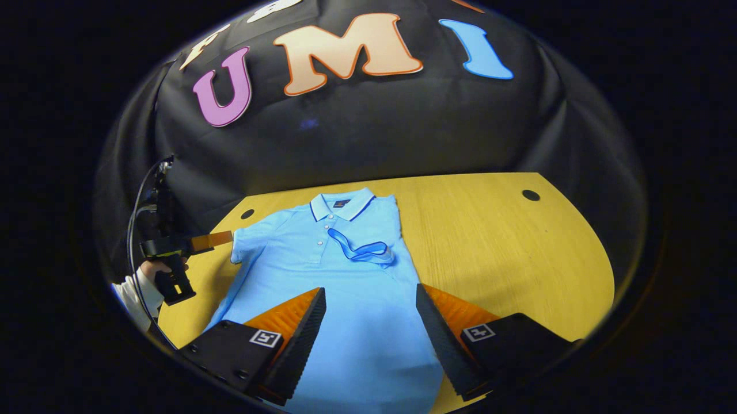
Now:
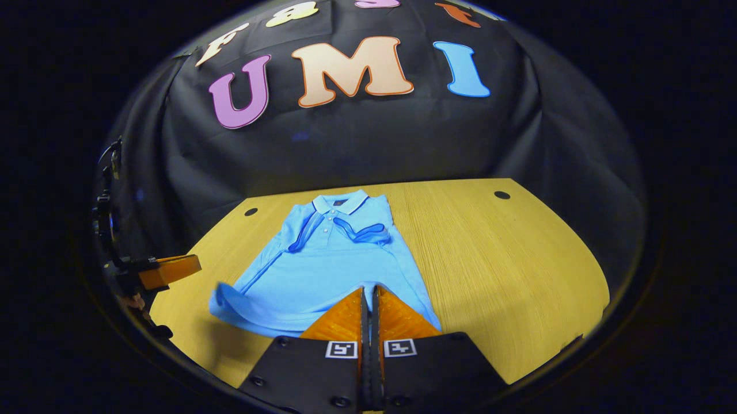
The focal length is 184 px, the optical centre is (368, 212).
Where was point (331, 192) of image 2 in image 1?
[333, 190]
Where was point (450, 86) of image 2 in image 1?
[467, 65]
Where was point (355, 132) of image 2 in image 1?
[355, 120]
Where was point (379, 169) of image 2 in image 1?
[386, 162]
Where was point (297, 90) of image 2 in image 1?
[282, 78]
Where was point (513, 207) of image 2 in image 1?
[541, 213]
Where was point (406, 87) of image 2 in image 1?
[413, 65]
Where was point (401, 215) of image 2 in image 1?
[410, 221]
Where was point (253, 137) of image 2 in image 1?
[242, 133]
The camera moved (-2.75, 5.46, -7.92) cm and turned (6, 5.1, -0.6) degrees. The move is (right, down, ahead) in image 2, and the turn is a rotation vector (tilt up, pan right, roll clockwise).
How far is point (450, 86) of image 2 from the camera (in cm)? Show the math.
Match in image 1: (467, 65)
Lens distortion: too large to triangulate
Depth by eye ≈ 41.4 cm
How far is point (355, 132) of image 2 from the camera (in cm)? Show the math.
Match in image 1: (355, 120)
Lens distortion: too large to triangulate
Depth by eye ≈ 51.4 cm
